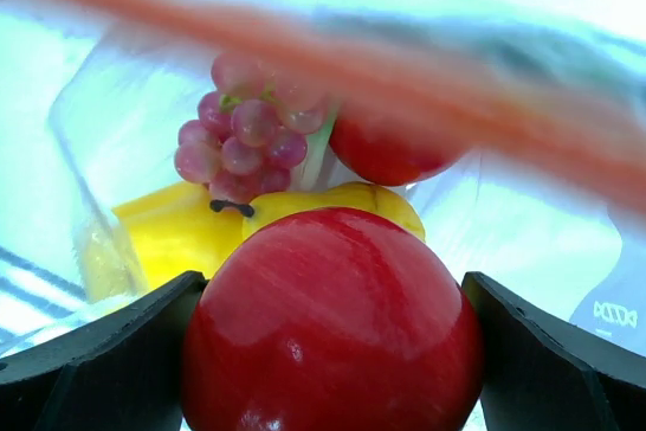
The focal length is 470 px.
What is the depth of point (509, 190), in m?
0.27
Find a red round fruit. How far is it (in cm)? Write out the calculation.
Pixel: (335, 345)
Endpoints: (183, 352), (482, 352)
Span in pixels = 482 - 183 = 299 px
Real span ≈ 5.4 cm
Depth = focal length · real span / span in pixels = 470 · 5.4 / 299 = 8.5 cm
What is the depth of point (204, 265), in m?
0.20
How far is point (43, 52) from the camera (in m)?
0.26
